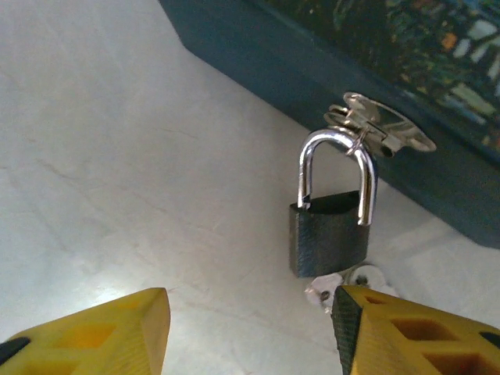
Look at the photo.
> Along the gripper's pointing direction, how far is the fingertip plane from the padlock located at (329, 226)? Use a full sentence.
Measured along the approach axis, the fingertips are short of the padlock by 23 millimeters.
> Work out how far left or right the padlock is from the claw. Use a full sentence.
The left/right gap between the gripper fingers and the padlock measures 28 millimeters to the right.
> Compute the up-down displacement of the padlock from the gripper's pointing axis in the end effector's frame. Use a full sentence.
Relative to where the jaws point in the wrist view, the padlock is 13 millimeters up.
